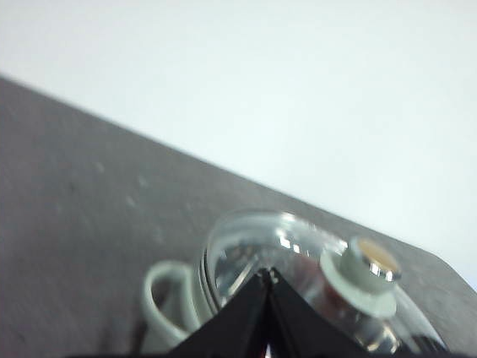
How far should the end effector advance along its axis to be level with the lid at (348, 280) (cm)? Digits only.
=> 14.2
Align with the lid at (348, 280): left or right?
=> right
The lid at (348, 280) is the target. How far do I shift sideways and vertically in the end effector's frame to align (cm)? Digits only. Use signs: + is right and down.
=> 6.3, 8.9
